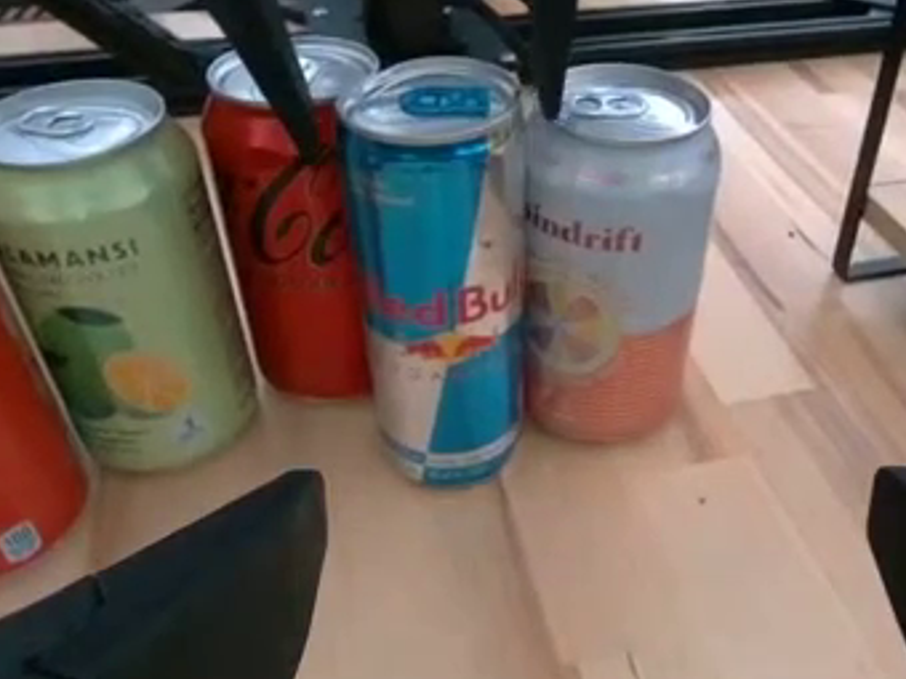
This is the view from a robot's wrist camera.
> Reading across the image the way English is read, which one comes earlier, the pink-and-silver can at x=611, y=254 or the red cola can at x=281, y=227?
the red cola can
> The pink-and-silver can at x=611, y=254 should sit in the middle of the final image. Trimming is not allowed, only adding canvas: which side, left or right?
right
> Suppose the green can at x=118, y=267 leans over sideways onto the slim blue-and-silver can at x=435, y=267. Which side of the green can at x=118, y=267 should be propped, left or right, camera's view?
right
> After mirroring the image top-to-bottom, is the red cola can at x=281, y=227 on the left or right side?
left
